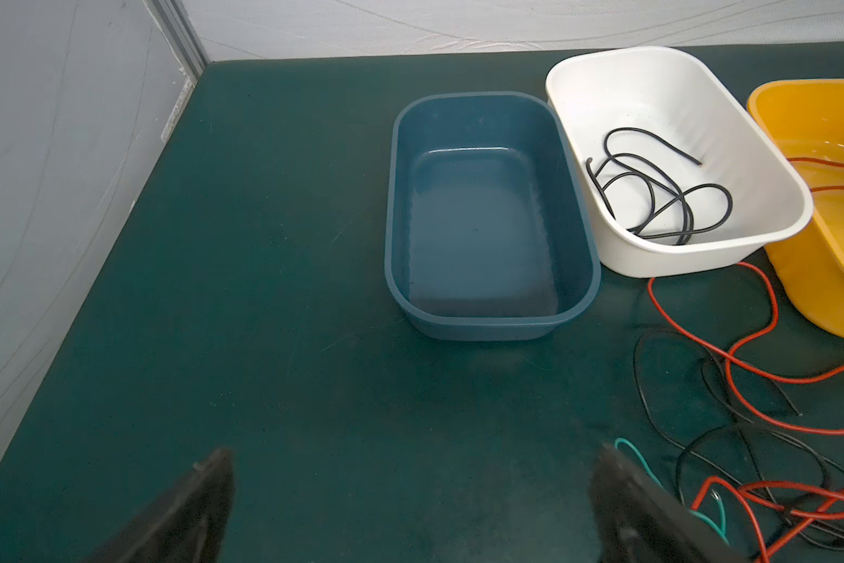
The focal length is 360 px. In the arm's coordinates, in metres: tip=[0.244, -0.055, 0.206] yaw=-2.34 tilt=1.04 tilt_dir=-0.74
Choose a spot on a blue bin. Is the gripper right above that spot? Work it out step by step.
Blue bin: pixel (492, 261)
Where the gripper would land: (421, 499)
Offset right in the image ≈ 0.074 m
Offset up in the image ≈ 0.182 m
Image right, in the arm's axes = (cos(yaw), sin(yaw)) = (cos(-2.34), sin(-2.34)) = (-0.696, -0.718)
Image up, in the arm's axes = (-sin(yaw), cos(yaw)) = (0.718, -0.696)
Move = offset right · image right + offset up · image up = 0.074 · (-0.696, -0.718) + 0.182 · (0.718, -0.696) = (0.079, -0.180) m
Goal = tip + move = (0.244, -0.055) + (0.079, -0.180) = (0.323, -0.235) m
Distance to move = √(0.079² + (-0.180)²) = 0.197 m
Lined up (within 0.02 m)? 0.197 ≥ 0.02, so no
